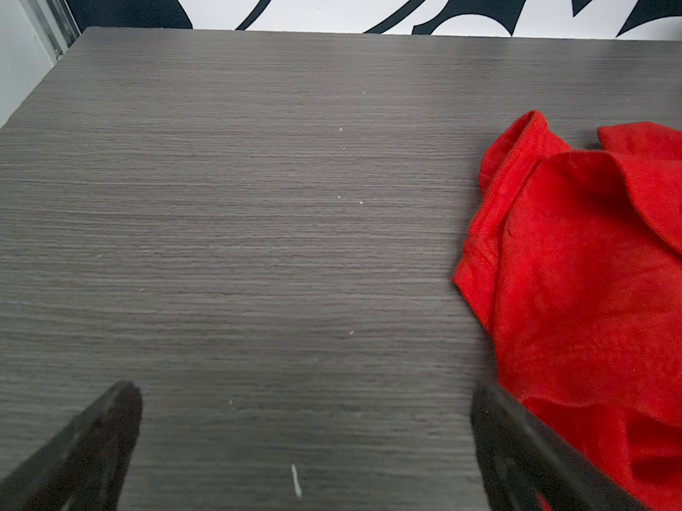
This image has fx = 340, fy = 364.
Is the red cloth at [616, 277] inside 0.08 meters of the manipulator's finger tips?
No
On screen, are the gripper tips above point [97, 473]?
Yes
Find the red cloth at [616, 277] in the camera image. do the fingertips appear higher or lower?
Lower
